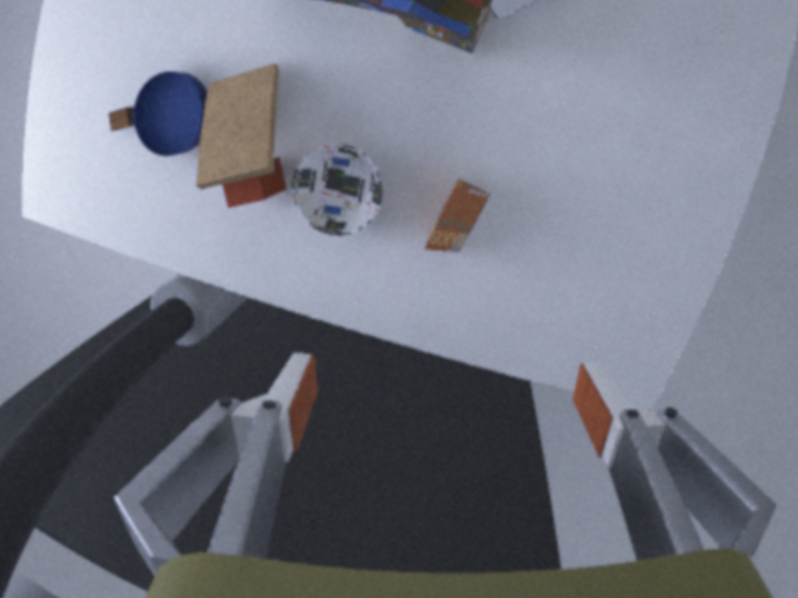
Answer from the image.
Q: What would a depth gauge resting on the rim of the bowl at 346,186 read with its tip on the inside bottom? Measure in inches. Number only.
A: 0.9
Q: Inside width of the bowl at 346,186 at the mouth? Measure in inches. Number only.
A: 3.6
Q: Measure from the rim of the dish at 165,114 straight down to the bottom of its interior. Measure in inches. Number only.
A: 0.7
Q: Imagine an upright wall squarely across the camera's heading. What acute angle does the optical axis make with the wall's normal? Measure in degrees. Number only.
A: 66
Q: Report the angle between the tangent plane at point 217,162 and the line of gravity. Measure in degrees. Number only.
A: 56
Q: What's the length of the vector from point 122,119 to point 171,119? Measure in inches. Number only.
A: 2.8
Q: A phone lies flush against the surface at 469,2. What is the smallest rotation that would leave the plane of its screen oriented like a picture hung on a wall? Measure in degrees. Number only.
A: 90
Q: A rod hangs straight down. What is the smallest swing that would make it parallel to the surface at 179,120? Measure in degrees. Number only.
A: 90
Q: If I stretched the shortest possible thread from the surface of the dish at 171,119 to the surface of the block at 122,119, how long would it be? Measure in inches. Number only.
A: 0.6
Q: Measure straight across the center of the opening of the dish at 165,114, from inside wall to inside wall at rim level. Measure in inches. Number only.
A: 3.8
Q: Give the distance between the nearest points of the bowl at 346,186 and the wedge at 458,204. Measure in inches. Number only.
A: 2.3
